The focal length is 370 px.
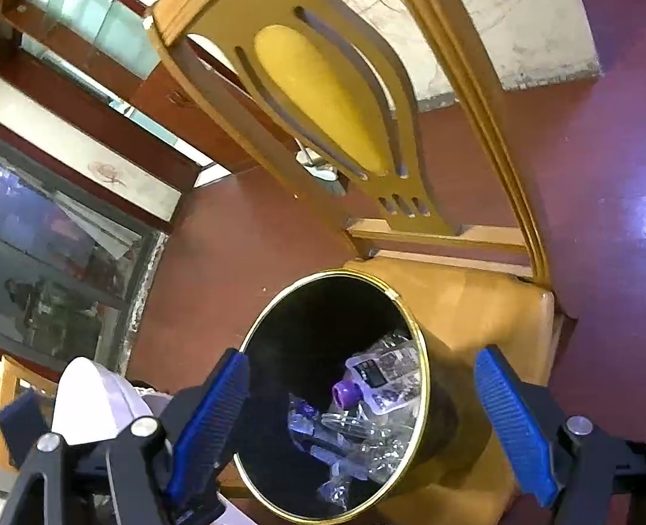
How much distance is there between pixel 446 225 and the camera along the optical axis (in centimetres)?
49.3

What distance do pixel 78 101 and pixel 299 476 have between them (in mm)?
2981

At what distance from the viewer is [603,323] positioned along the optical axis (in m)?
0.654

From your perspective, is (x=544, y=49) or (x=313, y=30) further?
(x=544, y=49)

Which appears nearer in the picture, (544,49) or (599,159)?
(599,159)

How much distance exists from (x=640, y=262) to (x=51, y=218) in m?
3.403

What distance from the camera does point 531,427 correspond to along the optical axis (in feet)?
0.251

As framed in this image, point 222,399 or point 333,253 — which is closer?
point 222,399

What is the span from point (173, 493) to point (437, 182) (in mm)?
1229

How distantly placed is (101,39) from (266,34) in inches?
79.73

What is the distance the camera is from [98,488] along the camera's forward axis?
6.8cm

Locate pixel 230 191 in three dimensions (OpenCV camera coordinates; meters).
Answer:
(-0.606, -0.453, 2.297)

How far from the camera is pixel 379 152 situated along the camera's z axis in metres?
0.426

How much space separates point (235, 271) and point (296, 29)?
1609 mm

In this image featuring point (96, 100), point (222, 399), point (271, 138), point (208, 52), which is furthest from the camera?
point (96, 100)

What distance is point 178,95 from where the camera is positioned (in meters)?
1.667

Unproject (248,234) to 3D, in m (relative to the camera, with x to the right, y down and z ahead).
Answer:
(-0.388, -0.146, 1.881)

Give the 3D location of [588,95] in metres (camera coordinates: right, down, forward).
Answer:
(0.837, -0.541, 0.854)

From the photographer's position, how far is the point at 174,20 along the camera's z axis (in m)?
0.355

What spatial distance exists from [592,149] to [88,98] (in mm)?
3117

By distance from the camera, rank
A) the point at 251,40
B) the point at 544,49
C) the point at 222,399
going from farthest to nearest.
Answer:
the point at 544,49
the point at 251,40
the point at 222,399

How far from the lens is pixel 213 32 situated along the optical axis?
1.154 ft

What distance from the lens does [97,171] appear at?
2383 millimetres
